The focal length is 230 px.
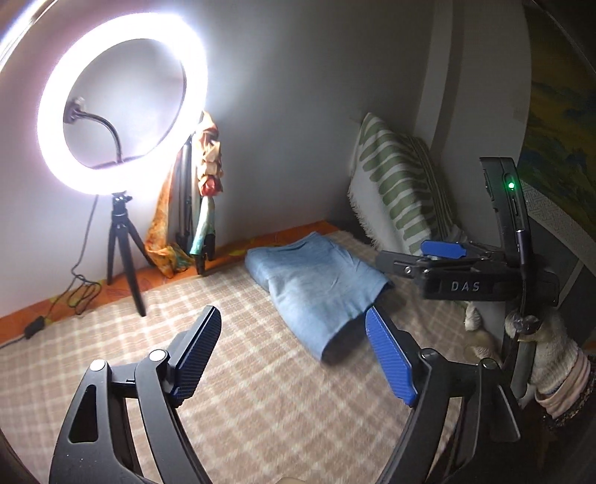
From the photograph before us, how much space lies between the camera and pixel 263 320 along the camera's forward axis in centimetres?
36.4

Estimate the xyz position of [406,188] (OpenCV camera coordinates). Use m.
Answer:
(0.334, -0.177, 0.613)

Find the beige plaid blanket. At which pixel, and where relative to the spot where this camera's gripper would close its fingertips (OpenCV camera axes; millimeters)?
[111, 335], offset (-288, 102, 124)

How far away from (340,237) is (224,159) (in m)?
0.436

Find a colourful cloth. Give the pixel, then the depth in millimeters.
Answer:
[209,156], 303 millimeters

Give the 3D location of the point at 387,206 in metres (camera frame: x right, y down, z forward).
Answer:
(0.283, -0.128, 0.656)

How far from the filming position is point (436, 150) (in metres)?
0.982

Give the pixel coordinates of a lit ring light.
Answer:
(119, 123)

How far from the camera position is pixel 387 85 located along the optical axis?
23.96 inches

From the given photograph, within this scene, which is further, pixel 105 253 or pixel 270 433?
pixel 105 253

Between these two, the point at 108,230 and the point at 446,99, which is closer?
the point at 108,230

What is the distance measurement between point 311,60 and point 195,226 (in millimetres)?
439

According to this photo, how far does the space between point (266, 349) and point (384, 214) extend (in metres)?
0.535

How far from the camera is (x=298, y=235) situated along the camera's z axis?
0.672m

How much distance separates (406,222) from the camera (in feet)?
2.072

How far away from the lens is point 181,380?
0.212 feet

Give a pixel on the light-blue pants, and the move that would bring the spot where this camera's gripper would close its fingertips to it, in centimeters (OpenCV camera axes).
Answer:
[317, 282], offset (4.2, 3.0, 29.9)

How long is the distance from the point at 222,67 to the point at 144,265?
1.342 feet

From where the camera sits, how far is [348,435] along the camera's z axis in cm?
21.2

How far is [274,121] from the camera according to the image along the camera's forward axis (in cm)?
43.5

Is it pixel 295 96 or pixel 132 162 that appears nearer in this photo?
pixel 132 162
